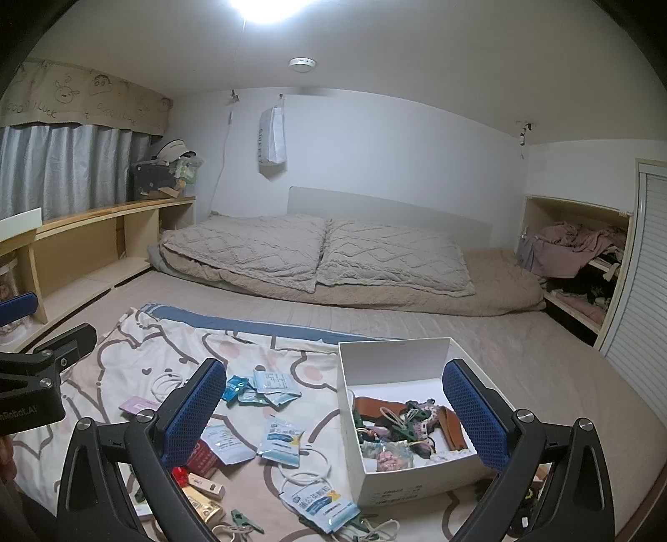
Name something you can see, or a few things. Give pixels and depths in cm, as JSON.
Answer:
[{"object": "light-blue pouch", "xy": [282, 442], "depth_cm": 35.4}, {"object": "scattered sachets", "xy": [261, 386], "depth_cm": 46.8}, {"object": "white box", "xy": [392, 357], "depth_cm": 53.7}]

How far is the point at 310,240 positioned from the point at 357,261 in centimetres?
22.8

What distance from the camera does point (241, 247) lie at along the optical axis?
3.290 feet

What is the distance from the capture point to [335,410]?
47.0 cm

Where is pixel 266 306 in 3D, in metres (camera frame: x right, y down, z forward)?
(-0.249, 0.068, 0.899)

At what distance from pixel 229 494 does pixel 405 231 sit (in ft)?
3.840

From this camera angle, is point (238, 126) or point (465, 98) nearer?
point (465, 98)

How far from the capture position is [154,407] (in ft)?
1.162

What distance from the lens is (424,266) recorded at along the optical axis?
1.046 meters

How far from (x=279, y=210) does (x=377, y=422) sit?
3.730 feet

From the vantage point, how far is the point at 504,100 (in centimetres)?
73.8

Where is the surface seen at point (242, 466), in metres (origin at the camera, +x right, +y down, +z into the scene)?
(-0.145, 0.279, 0.311)

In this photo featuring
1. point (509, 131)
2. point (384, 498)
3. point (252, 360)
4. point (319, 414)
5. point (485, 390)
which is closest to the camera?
point (485, 390)

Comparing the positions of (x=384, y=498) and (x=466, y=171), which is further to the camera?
(x=466, y=171)

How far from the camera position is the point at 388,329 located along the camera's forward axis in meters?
0.836

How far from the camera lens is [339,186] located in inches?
48.80

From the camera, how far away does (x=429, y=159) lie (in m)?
1.175

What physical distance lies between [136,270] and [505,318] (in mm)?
1639
